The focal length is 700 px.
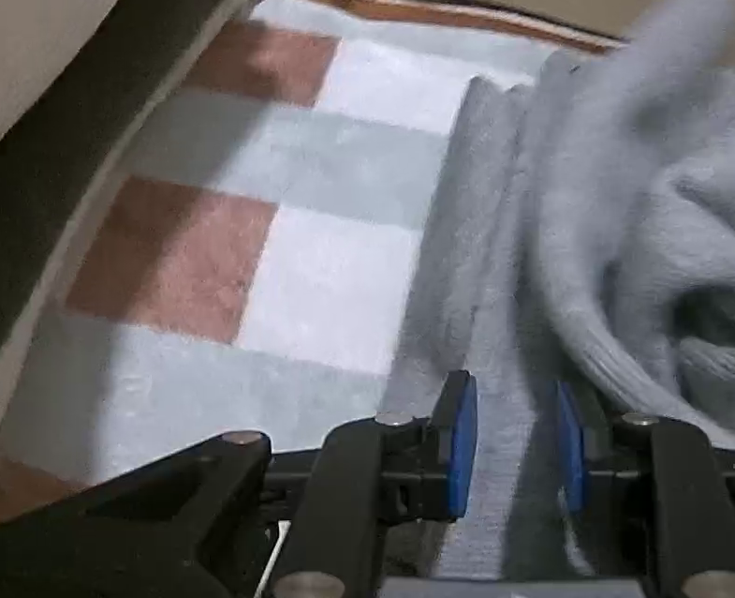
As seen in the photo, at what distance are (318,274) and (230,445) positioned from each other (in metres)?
0.173

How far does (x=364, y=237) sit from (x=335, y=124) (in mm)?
70

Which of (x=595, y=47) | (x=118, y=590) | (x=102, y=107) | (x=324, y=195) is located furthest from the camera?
(x=595, y=47)

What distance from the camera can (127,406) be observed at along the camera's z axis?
22.6cm

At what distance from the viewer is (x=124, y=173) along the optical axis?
0.287m

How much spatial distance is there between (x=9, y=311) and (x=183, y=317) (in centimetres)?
8.5

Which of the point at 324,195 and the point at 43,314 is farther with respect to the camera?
the point at 324,195

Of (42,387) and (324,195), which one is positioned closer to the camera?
(42,387)

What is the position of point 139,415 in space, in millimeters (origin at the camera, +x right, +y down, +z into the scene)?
(-77, 40, 225)

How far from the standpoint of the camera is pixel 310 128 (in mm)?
316

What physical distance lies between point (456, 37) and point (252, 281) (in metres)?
0.205

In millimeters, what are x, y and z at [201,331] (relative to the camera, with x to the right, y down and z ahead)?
(-60, 12, 248)

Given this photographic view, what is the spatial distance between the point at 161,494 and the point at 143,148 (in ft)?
0.780

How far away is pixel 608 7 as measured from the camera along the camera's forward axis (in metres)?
0.390

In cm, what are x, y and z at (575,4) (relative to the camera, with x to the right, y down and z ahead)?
(12.5, -18.3, 39.4)

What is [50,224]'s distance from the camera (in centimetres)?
18.4

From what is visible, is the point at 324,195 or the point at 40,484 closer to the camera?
the point at 40,484

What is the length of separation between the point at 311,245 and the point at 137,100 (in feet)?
0.291

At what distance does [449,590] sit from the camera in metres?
0.067

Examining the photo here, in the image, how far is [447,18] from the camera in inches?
15.33

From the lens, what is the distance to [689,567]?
64 millimetres

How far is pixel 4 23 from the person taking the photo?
14.1cm

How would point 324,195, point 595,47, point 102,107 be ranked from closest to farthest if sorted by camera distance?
point 102,107
point 324,195
point 595,47
